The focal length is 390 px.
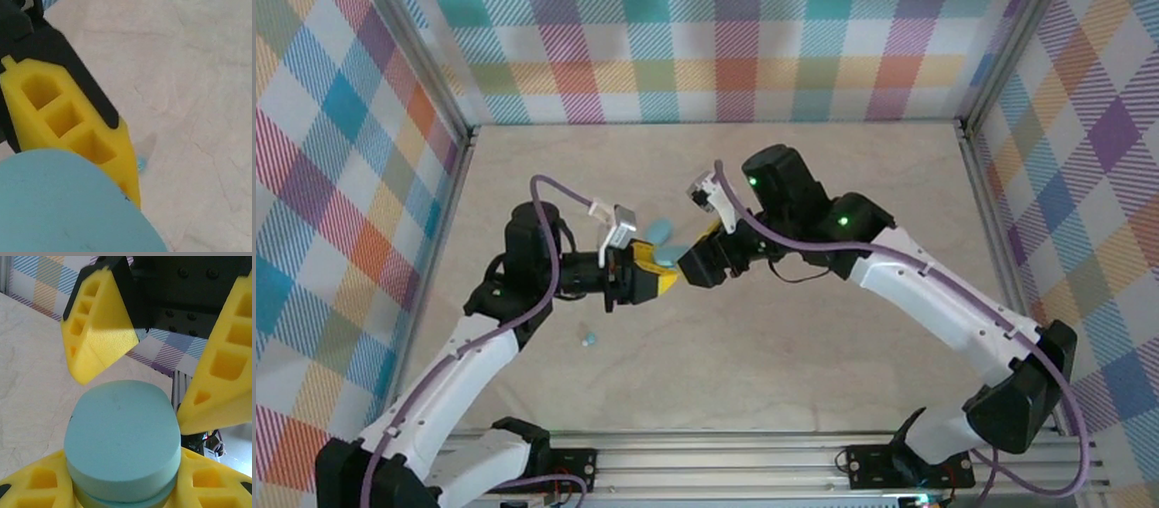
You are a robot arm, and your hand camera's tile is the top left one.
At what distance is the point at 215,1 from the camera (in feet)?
1.640

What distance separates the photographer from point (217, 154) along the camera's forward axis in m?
0.404

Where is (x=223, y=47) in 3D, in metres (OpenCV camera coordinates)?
(0.112, -0.090, 0.464)

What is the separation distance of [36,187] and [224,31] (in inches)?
16.52

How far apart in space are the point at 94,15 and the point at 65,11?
0.185 ft

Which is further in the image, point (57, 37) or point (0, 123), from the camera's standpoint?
point (0, 123)

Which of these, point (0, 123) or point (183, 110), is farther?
point (183, 110)

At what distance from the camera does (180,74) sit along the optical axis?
1.540ft

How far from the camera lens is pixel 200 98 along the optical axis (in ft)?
1.453

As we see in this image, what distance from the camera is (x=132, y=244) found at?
9.3cm

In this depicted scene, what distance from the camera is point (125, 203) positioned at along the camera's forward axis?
98mm

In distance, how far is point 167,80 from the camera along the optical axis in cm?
47.2

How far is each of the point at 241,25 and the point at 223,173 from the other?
0.604ft

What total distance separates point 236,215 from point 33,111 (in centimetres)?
29.9

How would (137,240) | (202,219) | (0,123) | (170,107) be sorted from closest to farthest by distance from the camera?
(137,240) → (0,123) → (202,219) → (170,107)

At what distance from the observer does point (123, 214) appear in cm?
9.6

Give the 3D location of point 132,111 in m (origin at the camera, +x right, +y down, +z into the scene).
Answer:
(0.008, -0.017, 0.471)

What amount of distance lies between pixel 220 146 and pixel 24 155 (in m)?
0.330

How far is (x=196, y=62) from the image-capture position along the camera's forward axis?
0.468m

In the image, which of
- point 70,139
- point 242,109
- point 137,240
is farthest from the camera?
point 242,109

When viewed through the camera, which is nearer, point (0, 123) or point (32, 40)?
point (32, 40)

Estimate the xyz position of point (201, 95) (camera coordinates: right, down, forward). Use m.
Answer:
(0.084, -0.034, 0.445)
